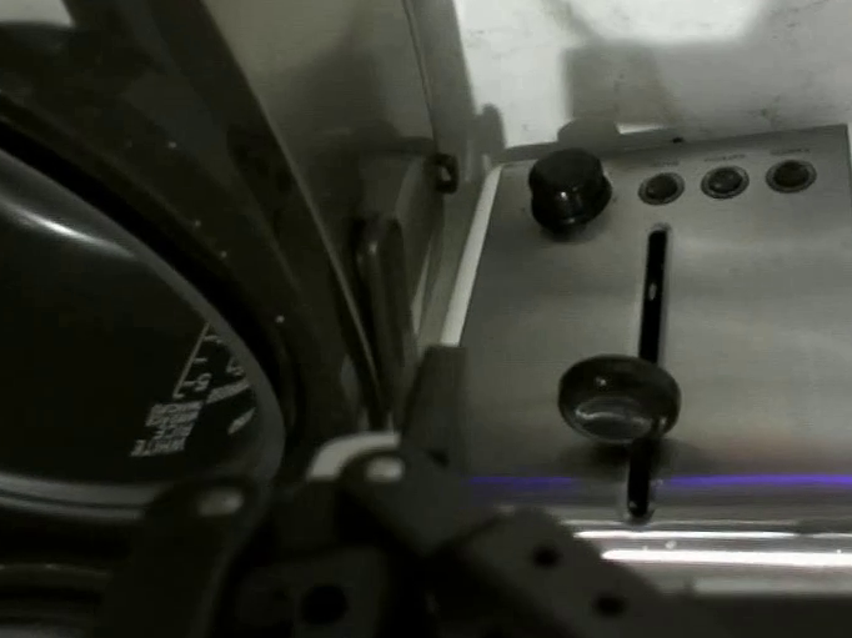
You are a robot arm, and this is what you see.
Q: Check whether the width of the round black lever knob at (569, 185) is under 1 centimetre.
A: no
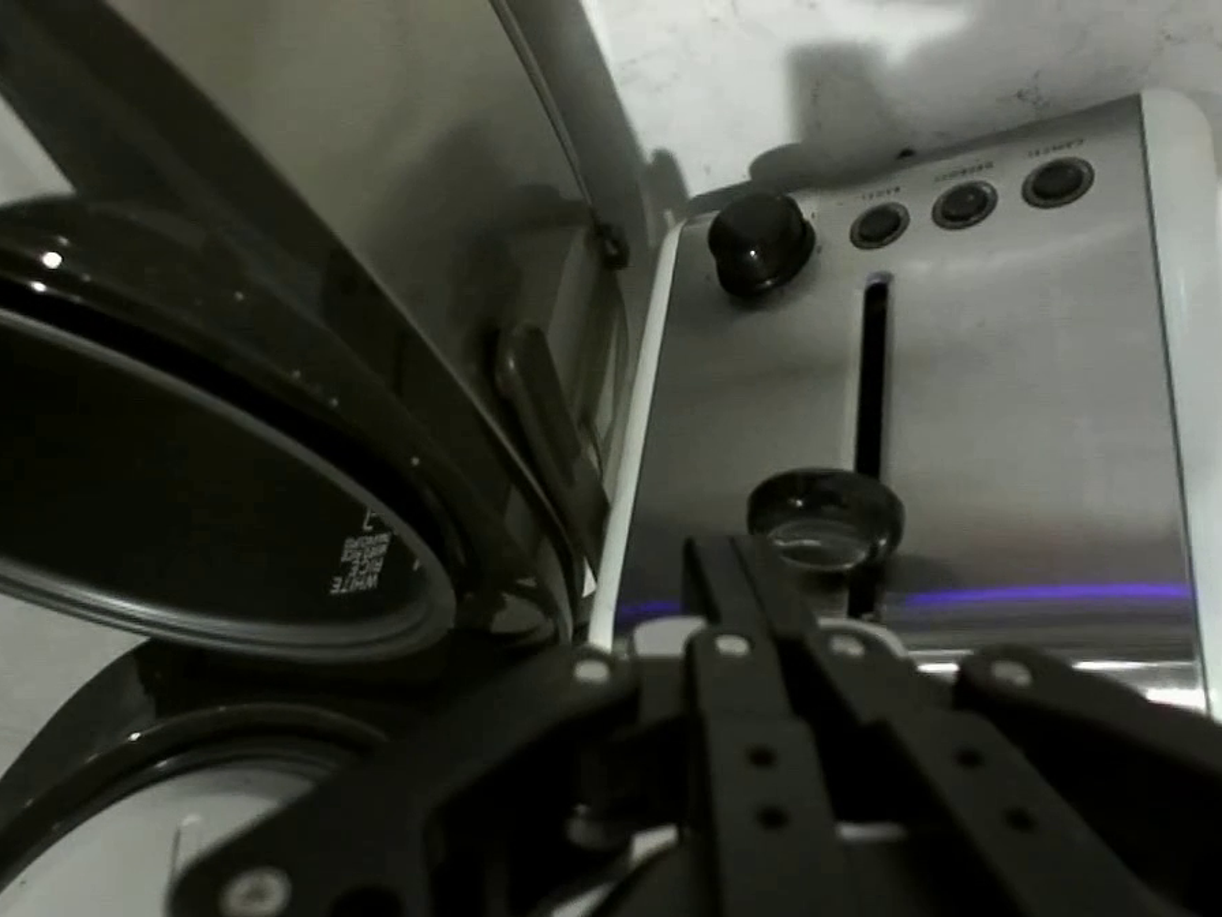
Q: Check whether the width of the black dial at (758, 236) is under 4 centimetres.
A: yes
